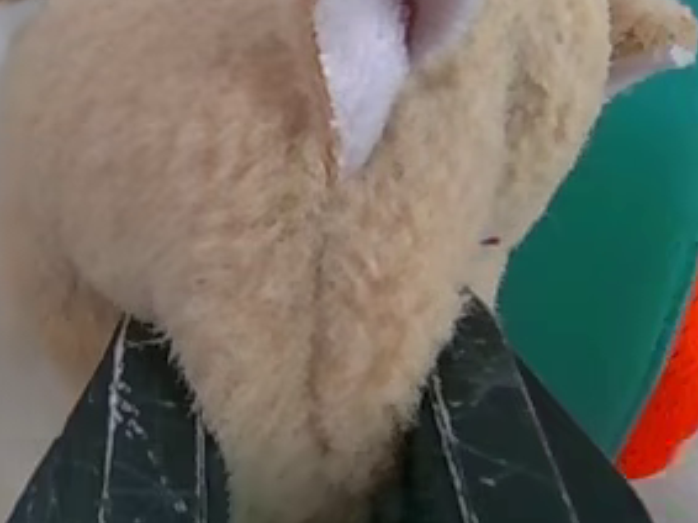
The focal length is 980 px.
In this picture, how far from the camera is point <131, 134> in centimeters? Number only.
7.5
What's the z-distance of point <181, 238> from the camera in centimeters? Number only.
7.0
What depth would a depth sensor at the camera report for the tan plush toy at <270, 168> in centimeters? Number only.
6.8
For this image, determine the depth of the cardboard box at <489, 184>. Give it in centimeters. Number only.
Not in frame.
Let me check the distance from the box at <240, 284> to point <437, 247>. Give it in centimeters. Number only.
No box in this image.
